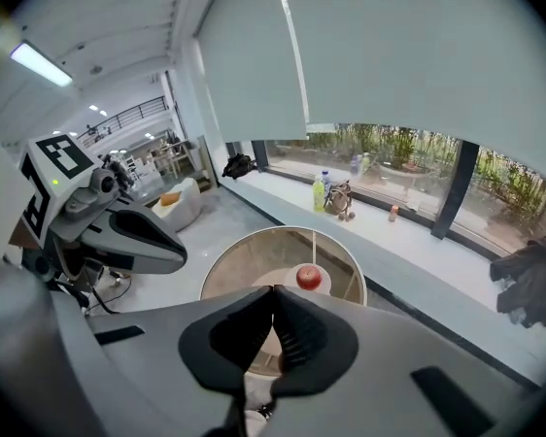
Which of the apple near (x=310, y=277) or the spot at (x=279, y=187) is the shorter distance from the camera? apple near (x=310, y=277)
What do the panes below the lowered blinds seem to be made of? Clear glass
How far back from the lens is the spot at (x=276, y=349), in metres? 0.347
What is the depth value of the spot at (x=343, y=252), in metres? 0.582
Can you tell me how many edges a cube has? A cube has twelve edges.
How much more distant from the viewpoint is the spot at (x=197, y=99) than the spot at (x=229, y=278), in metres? 1.085
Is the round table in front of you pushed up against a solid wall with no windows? No, the wall beside the round table has windows with plants visible outside.
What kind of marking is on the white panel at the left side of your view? Black square marker patterns
